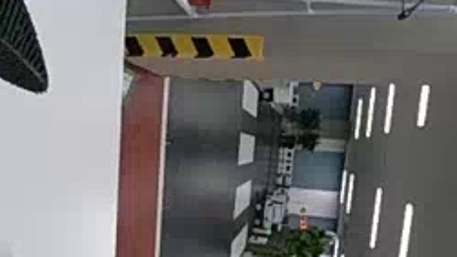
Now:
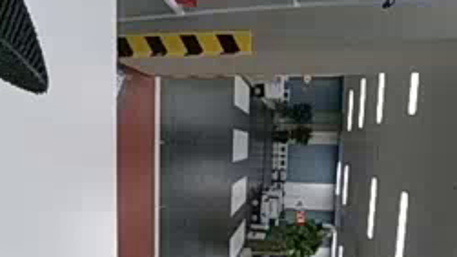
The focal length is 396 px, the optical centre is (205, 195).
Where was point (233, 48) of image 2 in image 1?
[244, 52]
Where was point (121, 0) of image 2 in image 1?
[132, 0]
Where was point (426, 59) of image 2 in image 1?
[439, 72]
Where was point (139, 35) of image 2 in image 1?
[150, 35]
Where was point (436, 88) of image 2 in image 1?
[445, 101]
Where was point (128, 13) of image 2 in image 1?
[141, 12]
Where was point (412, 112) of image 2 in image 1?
[421, 123]
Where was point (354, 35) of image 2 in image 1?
[367, 45]
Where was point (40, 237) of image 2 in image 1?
[35, 248]
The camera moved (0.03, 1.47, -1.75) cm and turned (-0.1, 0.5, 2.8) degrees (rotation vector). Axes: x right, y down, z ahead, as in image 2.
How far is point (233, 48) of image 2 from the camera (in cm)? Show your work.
Same point in image 1: (244, 52)
Lens distortion: small
Without the rotation = (244, 52) rotated by (0.1, -0.5, -2.8) degrees = (233, 50)
Parallax in y = 50 − 48 = 2 px, too small to triangulate
Depth by eye ≈ 197.0 cm
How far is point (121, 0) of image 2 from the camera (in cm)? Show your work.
Same point in image 1: (132, 0)
Lens distortion: small
Without the rotation = (132, 0) rotated by (0.1, -0.5, -2.8) degrees = (119, 3)
Parallax in y = 3 − 0 = 3 px, too small to triangulate
Depth by eye ≈ 200.3 cm
